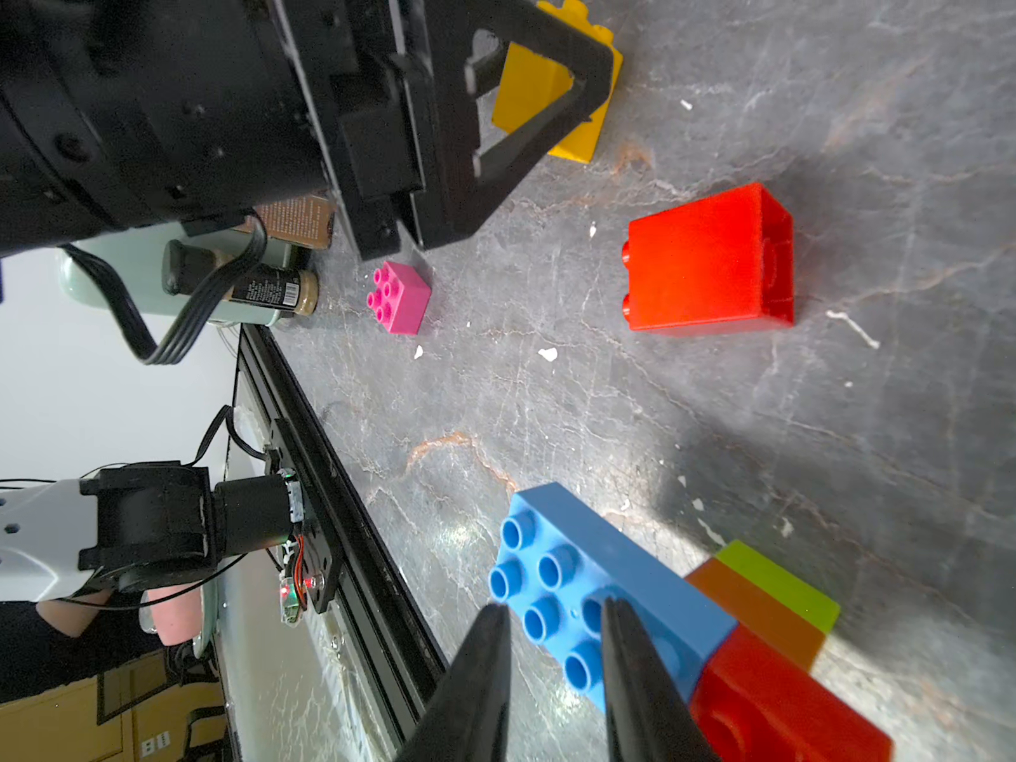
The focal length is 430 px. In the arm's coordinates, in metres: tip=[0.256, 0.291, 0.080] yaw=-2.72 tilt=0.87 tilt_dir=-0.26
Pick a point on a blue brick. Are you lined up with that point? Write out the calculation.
Blue brick: at (644, 587)
Spot straight below the gripper: (592, 602)
Offset right in the image: about 0.012 m
Offset up in the image: about 0.005 m
Image right, in the arm's axes = (cos(yaw), sin(yaw)) = (cos(-2.72), sin(-2.72)) = (-0.912, -0.409)
Image up, in the arm's axes = (-sin(yaw), cos(yaw)) = (0.409, -0.912)
Move = offset right * image right + offset up * image up = 0.012 * (-0.912, -0.409) + 0.005 * (0.409, -0.912) = (-0.009, -0.009) m
Target = tip + move = (0.256, 0.291) + (-0.009, -0.009) = (0.247, 0.282) m
Distance to move = sqrt((-0.009)^2 + (-0.009)^2) = 0.013 m
Lined up (within 0.02 m)? 0.013 < 0.02, so yes
